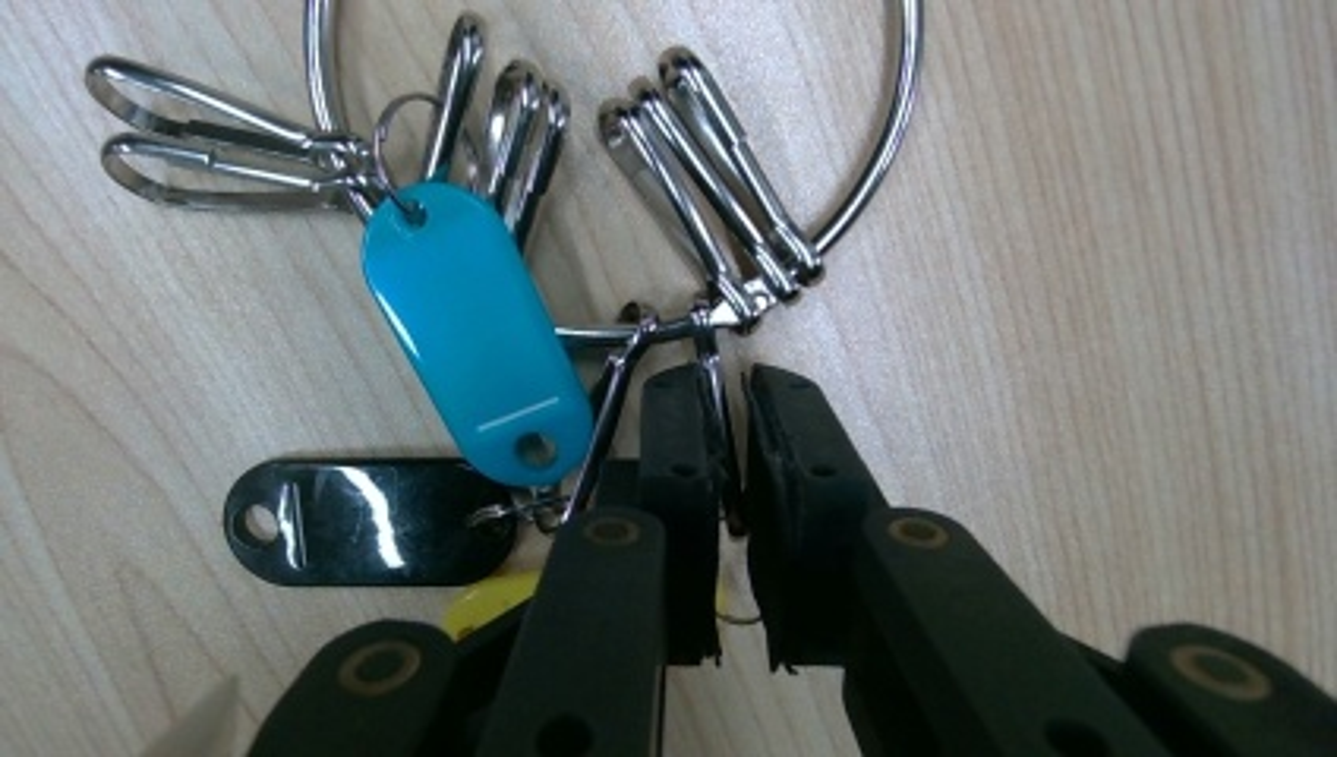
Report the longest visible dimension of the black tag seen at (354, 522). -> 4.8 cm
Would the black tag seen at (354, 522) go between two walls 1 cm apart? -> no
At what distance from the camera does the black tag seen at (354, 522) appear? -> 11.0 cm
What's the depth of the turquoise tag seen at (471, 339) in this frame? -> 9.7 cm
